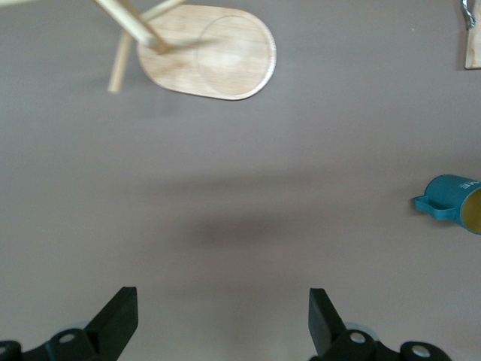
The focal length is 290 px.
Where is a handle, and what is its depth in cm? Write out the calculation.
Location: (422, 202)
Edges: (415, 201), (454, 217)
Apparent span = √((454 - 415)² + (217 - 201)²) = 42 px
True span ≈ 6.6 cm
Distance from the camera = focal length · true span / apparent span = 290 · 6.6 / 42 = 45.6 cm
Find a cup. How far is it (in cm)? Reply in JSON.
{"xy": [452, 198], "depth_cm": 45.4}
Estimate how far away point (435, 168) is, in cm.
51.5
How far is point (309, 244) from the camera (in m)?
0.54
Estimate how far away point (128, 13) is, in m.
0.22
